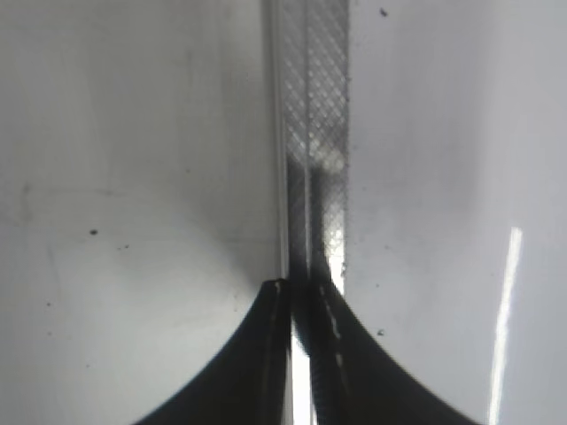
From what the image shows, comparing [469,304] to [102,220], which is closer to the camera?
[102,220]

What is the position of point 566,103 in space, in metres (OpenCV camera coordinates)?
(0.077, -0.026, 0.120)

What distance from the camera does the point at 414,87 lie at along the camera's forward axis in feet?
0.371

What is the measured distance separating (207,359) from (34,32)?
0.323 feet

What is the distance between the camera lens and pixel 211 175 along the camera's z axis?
0.115 metres

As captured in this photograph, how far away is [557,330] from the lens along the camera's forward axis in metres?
0.146

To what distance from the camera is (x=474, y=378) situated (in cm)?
14.7

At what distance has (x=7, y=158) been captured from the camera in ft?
0.355

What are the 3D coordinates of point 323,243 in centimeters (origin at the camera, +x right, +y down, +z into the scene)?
(1.1, 1.3, 12.0)

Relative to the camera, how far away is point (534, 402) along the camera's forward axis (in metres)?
0.154

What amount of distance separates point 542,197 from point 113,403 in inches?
5.57

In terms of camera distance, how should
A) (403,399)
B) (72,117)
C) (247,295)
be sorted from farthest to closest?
(247,295) > (72,117) > (403,399)

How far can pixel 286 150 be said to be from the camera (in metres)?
0.112

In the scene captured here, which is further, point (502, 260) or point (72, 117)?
point (502, 260)

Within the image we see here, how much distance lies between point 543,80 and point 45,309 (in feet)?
0.486

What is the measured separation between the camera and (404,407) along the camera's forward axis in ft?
0.212

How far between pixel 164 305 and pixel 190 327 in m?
0.010

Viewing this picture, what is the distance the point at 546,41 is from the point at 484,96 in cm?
2.0

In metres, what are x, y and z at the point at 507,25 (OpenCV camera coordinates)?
(0.057, -0.044, 0.111)

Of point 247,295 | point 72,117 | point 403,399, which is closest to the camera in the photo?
point 403,399

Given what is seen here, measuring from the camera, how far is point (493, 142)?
121mm

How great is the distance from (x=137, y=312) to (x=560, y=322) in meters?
0.134
